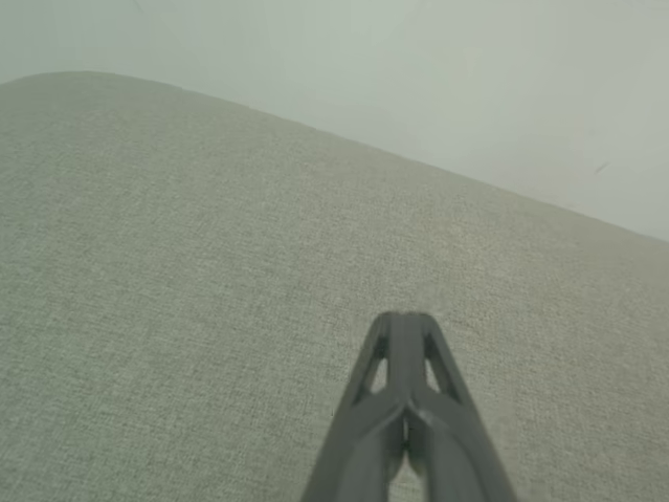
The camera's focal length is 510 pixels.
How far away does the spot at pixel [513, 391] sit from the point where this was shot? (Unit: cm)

23.0 cm

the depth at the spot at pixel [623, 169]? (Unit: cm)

62.0 cm

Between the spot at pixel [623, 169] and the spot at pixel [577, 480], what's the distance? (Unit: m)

0.536 m

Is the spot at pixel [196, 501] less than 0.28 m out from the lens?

Yes

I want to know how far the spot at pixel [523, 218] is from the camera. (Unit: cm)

39.9 cm

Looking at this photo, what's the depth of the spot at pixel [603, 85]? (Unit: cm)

58.2 cm

